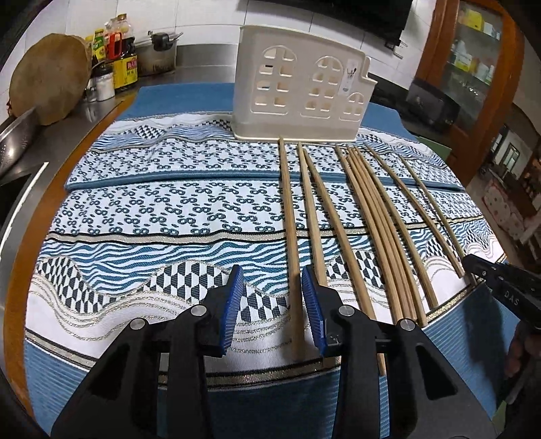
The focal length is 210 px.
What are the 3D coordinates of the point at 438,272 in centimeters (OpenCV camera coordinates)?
(17.1, 5.6, 15.9)

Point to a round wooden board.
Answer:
(51,78)

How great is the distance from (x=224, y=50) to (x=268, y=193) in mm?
967

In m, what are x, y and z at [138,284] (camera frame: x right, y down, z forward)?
(-0.090, 0.044, 0.113)

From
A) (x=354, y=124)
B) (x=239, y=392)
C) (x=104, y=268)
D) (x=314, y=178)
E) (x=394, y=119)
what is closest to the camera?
(x=239, y=392)

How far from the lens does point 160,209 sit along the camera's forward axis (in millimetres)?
154

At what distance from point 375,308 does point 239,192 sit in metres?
0.148

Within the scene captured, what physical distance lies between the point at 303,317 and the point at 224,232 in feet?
0.267

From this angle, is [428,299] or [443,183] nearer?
[428,299]

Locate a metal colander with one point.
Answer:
(17, 135)

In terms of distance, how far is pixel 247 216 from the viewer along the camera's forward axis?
16.7 centimetres

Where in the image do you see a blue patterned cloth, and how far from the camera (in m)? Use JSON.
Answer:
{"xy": [152, 209], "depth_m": 0.155}

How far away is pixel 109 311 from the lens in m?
0.095

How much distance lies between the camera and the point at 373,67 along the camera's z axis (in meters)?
0.909

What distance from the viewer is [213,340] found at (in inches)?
2.49

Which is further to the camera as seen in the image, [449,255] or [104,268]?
[449,255]

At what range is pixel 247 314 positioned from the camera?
116 mm

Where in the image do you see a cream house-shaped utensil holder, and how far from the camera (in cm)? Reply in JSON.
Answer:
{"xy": [298, 91], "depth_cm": 20.8}

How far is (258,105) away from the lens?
213mm

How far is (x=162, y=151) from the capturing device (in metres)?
0.201

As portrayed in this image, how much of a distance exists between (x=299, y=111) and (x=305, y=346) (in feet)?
0.793
